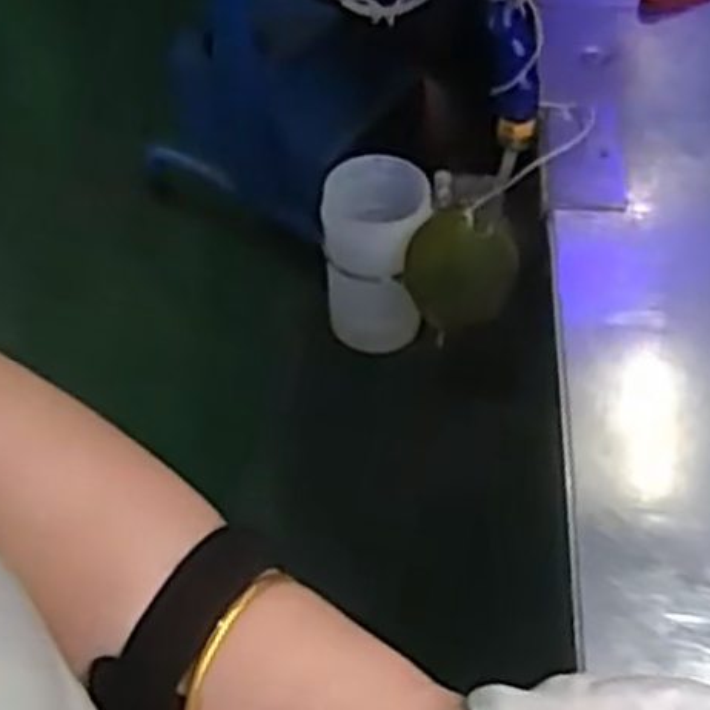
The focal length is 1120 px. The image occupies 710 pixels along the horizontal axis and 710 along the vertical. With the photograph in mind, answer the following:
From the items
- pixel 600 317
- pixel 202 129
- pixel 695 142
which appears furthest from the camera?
pixel 202 129

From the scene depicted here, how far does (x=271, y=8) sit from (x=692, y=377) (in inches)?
29.38

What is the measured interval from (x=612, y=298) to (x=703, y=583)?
0.554 ft

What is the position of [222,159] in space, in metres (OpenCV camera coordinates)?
(-0.164, -0.242, 1.380)

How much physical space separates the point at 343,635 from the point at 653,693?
0.09 m

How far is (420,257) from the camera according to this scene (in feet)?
2.29

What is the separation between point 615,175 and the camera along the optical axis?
662 millimetres

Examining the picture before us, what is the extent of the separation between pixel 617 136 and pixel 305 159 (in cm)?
66.3

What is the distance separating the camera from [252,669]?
336mm

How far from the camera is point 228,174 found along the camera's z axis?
139.0 cm

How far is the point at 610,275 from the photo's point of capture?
626 millimetres

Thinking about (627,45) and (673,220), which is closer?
(673,220)

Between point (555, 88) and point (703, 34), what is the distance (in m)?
0.11

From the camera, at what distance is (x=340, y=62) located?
46.54 inches

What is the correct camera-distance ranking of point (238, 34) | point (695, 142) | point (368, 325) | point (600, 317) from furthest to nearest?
point (238, 34) > point (368, 325) > point (695, 142) > point (600, 317)

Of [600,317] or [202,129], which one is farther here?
[202,129]

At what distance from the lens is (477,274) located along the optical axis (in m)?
0.70

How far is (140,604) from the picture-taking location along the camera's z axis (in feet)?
1.14

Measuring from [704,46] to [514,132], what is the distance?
5.84 inches

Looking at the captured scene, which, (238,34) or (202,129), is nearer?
(238,34)

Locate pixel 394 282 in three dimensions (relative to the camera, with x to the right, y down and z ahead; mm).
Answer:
(26, -48, 733)

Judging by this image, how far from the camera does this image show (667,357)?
1.949ft
